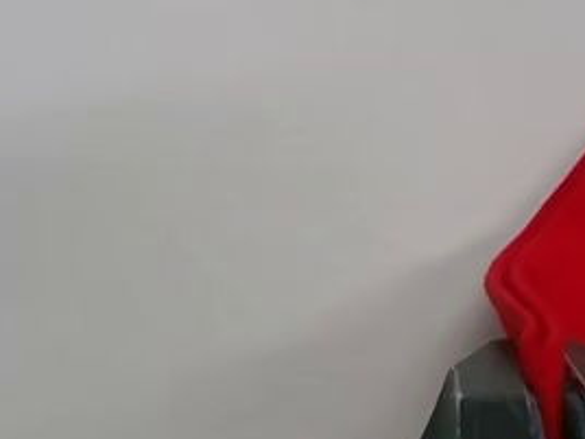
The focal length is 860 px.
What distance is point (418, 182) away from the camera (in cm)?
11.9

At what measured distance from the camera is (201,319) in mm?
112

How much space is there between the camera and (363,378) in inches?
4.07

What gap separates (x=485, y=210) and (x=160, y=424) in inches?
1.96

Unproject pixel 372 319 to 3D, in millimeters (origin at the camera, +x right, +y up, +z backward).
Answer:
(10, -13, -108)

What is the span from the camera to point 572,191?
0.356 feet

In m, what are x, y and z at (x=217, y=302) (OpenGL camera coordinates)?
(-0.009, -0.011, -0.113)

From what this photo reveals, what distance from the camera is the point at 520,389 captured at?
2.80 inches

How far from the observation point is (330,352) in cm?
10.6

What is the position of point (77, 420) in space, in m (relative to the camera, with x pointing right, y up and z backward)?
(-0.025, -0.024, -0.106)

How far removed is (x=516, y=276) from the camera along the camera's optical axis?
0.103 metres

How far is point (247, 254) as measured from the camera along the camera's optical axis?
0.117 m

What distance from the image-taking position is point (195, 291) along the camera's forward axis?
115mm
